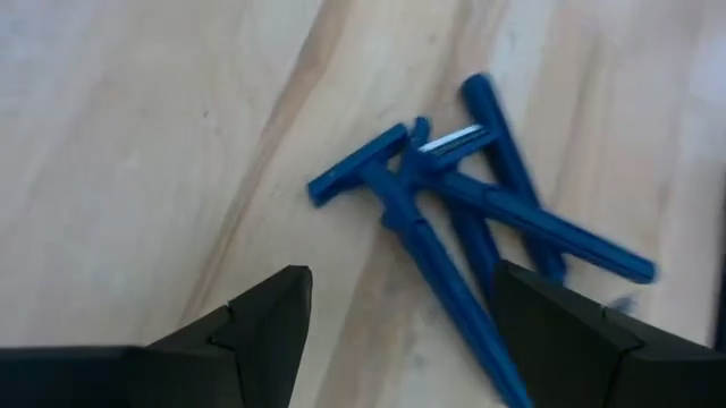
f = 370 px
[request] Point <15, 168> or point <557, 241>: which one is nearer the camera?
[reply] Point <15, 168>
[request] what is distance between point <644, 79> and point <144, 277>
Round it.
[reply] 23 centimetres
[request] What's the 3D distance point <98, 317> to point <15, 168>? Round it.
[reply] 4 centimetres
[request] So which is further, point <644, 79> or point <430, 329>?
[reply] Point <644, 79>
